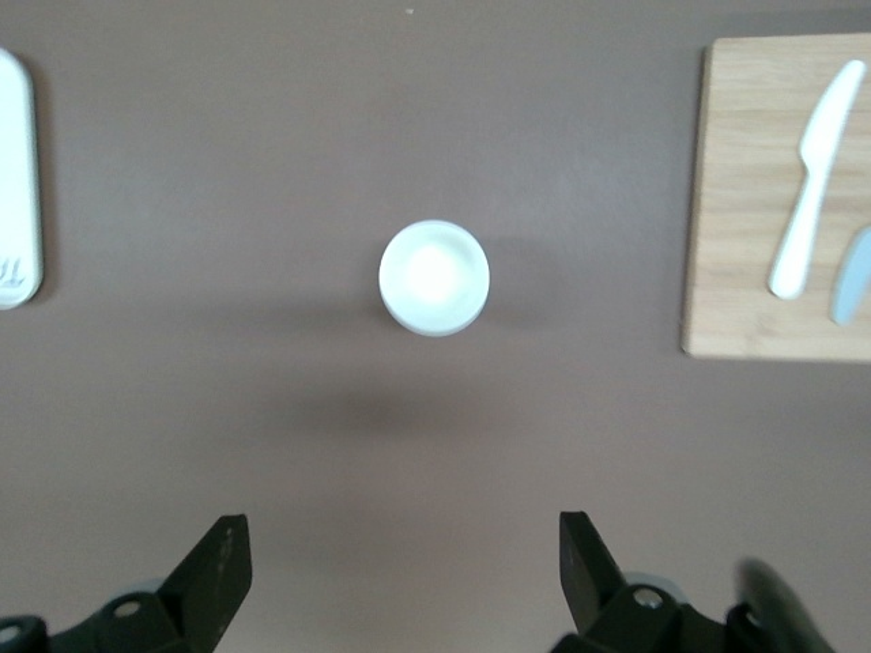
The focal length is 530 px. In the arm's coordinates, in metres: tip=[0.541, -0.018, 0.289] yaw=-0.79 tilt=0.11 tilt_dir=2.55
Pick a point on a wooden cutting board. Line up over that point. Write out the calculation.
Wooden cutting board: at (766, 85)
Spot straight below the gripper: (460, 351)
Error right in the picture ≈ 0.228 m
Error up in the picture ≈ 0.203 m
Picture right, in the arm's axes = (cos(yaw), sin(yaw)) = (cos(-0.79), sin(-0.79)) = (0.704, -0.710)
Picture up, in the arm's axes = (-sin(yaw), cos(yaw)) = (0.710, 0.704)
Move = error right × picture right + error up × picture up = 0.228 × (0.704, -0.710) + 0.203 × (0.710, 0.704) = (0.305, -0.019) m
New position = tip + move = (0.541, -0.018) + (0.305, -0.019) = (0.846, -0.037) m
Length of the move = √(0.305² + (-0.019)²) = 0.306 m
Lined up before the move (within 0.02 m)? 0.306 ≥ 0.02, so no
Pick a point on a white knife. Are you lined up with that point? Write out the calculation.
White knife: at (824, 129)
Spot straight below the gripper: (460, 351)
Error right in the picture ≈ 0.269 m
Error up in the picture ≈ 0.170 m
Picture right, in the arm's axes = (cos(yaw), sin(yaw)) = (cos(-0.79), sin(-0.79)) = (0.704, -0.710)
Picture up, in the arm's axes = (-sin(yaw), cos(yaw)) = (0.710, 0.704)
Move = error right × picture right + error up × picture up = 0.269 × (0.704, -0.710) + 0.170 × (0.710, 0.704) = (0.310, -0.071) m
New position = tip + move = (0.541, -0.018) + (0.310, -0.071) = (0.851, -0.089) m
Length of the move = √(0.310² + (-0.071)²) = 0.318 m
Lined up (within 0.02 m)? 0.318 ≥ 0.02, so no
